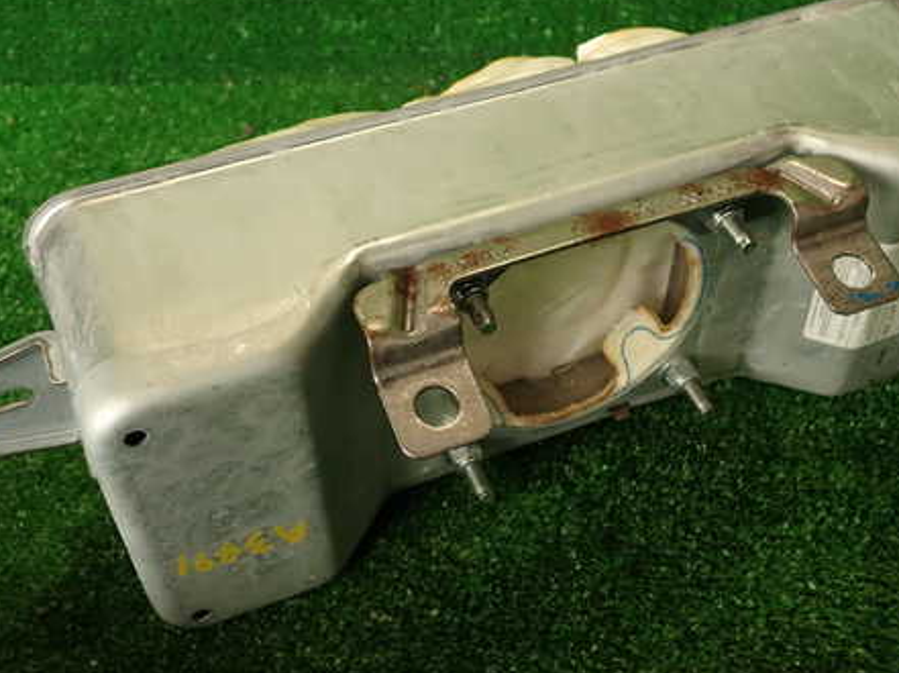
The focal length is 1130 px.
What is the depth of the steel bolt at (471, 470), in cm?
42.0
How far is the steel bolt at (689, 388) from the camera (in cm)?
43.2
